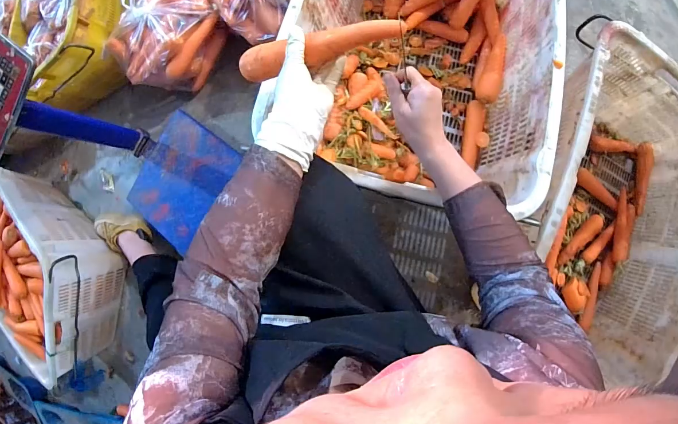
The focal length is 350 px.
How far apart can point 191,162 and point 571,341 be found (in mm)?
855

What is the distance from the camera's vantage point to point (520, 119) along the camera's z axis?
0.599 m

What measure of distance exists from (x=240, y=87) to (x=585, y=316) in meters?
1.123

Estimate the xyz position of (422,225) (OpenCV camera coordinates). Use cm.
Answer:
(20.2, 3.5, 84.1)

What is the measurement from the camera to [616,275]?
28.18 inches

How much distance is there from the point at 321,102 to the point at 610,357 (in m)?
0.860

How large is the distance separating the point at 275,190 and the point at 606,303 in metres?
0.904

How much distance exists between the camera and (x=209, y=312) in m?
0.302

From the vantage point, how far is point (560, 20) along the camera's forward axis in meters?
0.455

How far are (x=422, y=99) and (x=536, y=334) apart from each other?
30.8 centimetres

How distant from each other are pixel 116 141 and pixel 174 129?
163 millimetres

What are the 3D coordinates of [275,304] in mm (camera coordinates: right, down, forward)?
(-82, 121, 440)

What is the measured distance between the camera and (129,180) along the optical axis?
959 mm

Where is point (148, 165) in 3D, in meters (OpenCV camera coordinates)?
(-0.516, -0.114, 0.851)

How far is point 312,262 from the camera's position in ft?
1.372

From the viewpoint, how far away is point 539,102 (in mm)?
508

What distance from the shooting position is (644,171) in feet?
2.247

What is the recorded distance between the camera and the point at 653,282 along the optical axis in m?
0.582
